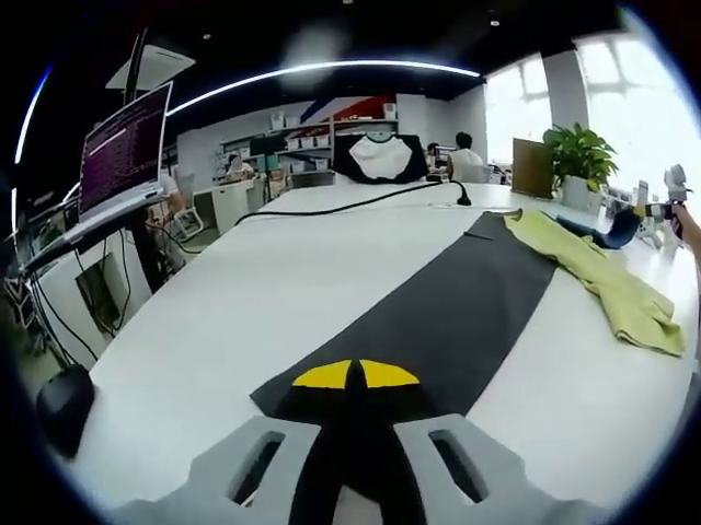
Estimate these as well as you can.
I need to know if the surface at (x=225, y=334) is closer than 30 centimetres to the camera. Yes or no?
yes
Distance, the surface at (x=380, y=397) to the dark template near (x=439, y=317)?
9.4 centimetres
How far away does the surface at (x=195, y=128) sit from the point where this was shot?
420.6 centimetres
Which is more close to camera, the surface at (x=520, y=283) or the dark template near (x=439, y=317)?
the dark template near (x=439, y=317)
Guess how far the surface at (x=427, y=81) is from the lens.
362.0 centimetres
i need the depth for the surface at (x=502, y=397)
8.7 centimetres
